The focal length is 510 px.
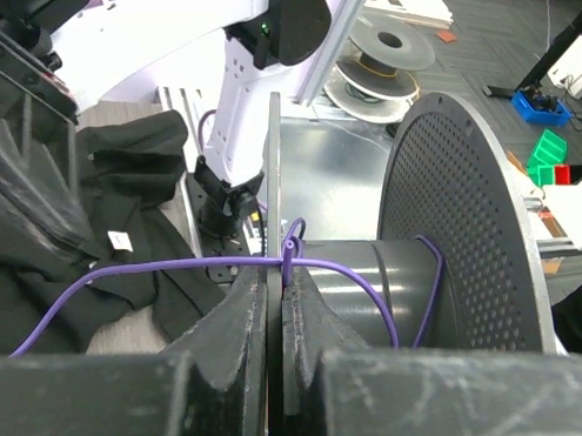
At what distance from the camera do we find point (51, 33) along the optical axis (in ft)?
1.005

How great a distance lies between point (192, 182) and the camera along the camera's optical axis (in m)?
0.786

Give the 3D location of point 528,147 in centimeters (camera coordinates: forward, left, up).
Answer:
(308.8, -143.9, 42.9)

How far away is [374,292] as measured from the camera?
17.6 cm

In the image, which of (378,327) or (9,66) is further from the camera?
(9,66)

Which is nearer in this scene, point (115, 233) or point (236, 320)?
point (236, 320)

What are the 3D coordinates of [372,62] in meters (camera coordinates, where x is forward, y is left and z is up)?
(0.975, -0.156, 0.299)

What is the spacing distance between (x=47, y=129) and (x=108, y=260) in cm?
43.8

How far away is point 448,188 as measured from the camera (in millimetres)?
169

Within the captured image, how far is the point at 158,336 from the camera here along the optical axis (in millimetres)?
633

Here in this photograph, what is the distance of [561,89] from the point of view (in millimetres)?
3661

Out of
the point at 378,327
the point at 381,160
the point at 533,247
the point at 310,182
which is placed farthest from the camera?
the point at 381,160

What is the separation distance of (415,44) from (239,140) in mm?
619

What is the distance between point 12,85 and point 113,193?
502 millimetres

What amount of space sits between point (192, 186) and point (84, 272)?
0.226 metres

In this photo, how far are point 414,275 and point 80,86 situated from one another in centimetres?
27.2

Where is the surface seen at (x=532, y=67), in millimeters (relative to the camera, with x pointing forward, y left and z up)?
(3669, -1745, 1091)

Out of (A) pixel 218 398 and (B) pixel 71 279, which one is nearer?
(A) pixel 218 398

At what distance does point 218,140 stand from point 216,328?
1.708 ft

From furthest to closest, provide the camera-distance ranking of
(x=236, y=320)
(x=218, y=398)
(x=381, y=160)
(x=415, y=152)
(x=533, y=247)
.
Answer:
(x=381, y=160)
(x=415, y=152)
(x=533, y=247)
(x=236, y=320)
(x=218, y=398)

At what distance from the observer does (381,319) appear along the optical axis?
0.175 meters

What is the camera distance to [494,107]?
10.666ft

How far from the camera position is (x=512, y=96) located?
3.316 meters
